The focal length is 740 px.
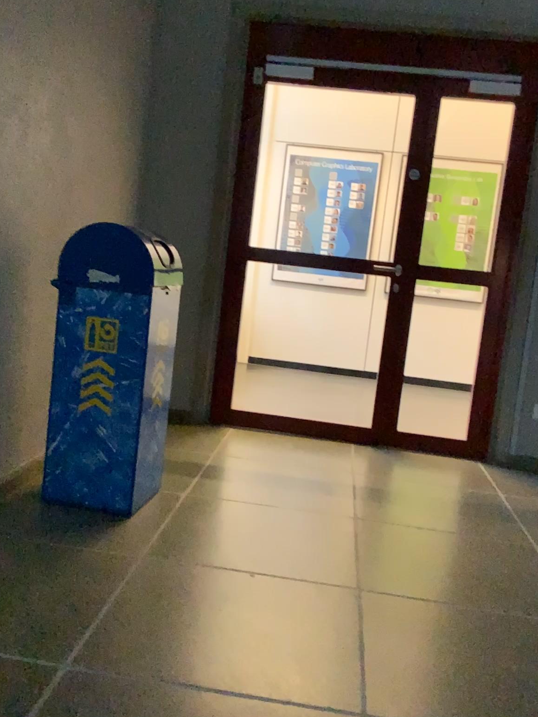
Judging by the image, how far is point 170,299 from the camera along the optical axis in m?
2.78

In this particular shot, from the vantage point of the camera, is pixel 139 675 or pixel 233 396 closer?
pixel 139 675

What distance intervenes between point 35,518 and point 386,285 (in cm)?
245

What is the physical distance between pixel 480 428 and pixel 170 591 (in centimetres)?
259

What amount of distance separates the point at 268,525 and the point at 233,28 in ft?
9.53

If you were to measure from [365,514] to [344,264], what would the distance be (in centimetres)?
175

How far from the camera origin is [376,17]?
162 inches

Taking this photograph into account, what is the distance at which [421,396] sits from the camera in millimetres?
4398

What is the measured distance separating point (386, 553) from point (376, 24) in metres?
2.95

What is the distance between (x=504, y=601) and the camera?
8.06 feet

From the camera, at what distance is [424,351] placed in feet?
14.4

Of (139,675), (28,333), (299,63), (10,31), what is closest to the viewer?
(139,675)

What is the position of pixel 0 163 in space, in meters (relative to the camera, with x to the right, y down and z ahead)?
(-0.93, -0.68, 2.54)

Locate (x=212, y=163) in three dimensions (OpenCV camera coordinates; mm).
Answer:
(-333, -1151, 4325)

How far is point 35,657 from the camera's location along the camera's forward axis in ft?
5.98

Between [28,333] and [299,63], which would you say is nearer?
[28,333]

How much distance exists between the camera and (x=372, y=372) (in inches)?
174

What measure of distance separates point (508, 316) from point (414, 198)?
872 millimetres

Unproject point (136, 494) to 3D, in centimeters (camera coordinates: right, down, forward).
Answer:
(-51, 52, 286)

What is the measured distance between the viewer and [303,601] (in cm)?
228

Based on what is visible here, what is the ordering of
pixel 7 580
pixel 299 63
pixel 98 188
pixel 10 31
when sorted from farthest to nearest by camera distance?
pixel 299 63, pixel 98 188, pixel 10 31, pixel 7 580

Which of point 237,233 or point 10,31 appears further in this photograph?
point 237,233

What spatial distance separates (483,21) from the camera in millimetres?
4042
